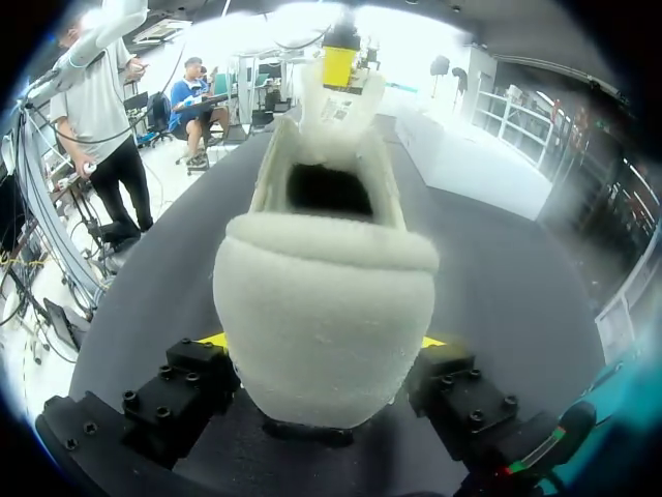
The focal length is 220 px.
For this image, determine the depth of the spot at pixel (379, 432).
9 cm.
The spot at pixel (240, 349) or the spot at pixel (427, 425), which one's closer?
The spot at pixel (240, 349).
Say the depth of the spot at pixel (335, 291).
5 cm.
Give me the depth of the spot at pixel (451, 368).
7 cm.
